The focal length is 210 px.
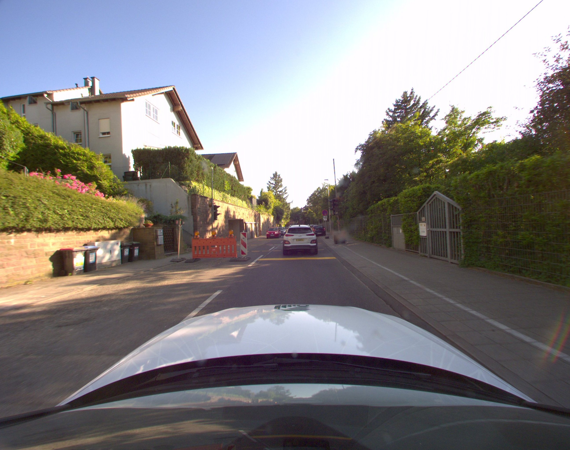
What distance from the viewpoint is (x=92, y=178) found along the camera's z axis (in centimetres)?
1251

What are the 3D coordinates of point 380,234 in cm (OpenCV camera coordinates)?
(561, 65, 1309)

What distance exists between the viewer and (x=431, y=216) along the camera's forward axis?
303 inches

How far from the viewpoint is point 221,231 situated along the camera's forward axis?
62.4 ft

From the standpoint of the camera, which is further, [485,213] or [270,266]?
[270,266]

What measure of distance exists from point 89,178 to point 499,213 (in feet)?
61.6

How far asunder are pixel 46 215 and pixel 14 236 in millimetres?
885

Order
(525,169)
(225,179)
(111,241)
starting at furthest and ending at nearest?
(225,179)
(111,241)
(525,169)

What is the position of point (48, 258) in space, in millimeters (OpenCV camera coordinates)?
(-7839, 1132, 6954)

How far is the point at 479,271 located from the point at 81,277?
1165 centimetres

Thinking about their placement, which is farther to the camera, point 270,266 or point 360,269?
point 270,266

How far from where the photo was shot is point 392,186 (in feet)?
48.0

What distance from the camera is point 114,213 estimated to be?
30.0 feet

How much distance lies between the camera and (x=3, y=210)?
5727mm

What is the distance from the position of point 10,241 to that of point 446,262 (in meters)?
13.1

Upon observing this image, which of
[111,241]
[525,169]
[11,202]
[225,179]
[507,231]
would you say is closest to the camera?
[525,169]

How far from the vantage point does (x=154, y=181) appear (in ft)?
49.7

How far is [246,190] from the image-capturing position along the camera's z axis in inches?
1221

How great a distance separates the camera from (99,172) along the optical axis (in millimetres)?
12789

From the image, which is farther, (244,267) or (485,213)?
(244,267)

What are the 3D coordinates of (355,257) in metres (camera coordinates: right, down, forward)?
(2.83, 1.43, 9.15)

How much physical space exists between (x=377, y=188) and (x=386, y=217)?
3.94 metres

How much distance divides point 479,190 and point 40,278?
534 inches
